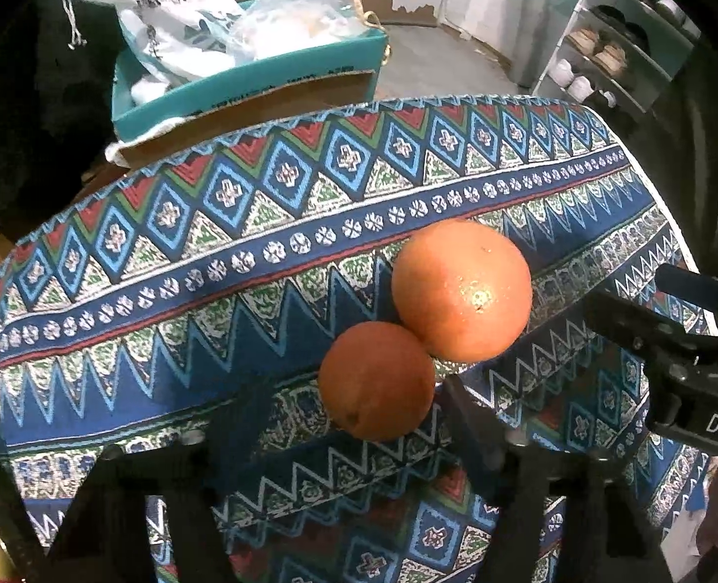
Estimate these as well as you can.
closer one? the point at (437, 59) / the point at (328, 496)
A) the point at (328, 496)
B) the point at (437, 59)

A

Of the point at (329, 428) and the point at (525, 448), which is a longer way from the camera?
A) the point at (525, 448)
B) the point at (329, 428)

B

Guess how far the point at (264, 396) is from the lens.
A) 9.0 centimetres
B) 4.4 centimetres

A

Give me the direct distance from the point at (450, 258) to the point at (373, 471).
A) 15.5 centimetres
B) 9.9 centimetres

B

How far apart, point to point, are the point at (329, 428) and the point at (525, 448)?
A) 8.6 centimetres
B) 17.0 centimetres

A

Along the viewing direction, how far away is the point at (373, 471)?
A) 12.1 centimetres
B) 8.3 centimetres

A

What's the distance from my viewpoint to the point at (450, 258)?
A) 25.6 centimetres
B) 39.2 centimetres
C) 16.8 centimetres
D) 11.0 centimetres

D

